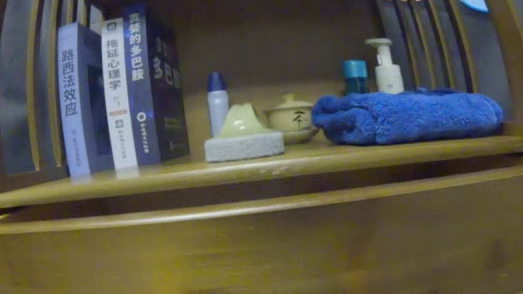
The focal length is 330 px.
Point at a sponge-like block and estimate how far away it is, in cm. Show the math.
Location: (261, 144)
Endpoints: (205, 151), (283, 142)
Span in the image = sqrt((283 - 205)^2 + (151 - 142)^2) = 79 px
True span: about 6.9 cm
Depth = focal length * true span / span in the image = 330 * 6.9 / 79 = 28.8 cm
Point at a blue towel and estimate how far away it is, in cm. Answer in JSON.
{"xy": [363, 119], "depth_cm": 27.8}
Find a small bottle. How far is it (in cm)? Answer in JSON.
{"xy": [217, 89], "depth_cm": 46.1}
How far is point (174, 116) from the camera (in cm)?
49.2
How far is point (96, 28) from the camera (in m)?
0.495
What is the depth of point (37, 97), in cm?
32.8
